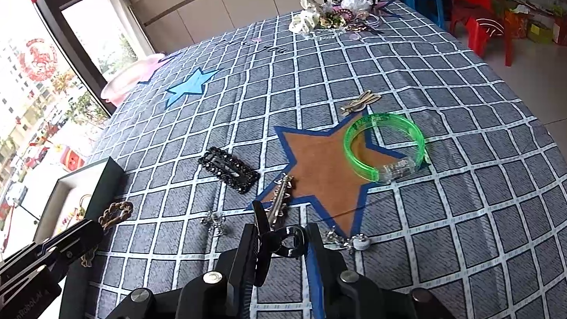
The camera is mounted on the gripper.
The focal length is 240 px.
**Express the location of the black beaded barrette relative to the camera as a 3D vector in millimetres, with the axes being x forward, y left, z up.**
[248, 52, 1]

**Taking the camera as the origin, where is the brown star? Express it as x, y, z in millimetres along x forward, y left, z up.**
[216, -42, 1]

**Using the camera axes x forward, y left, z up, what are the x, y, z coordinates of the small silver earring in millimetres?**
[215, 60, -45]

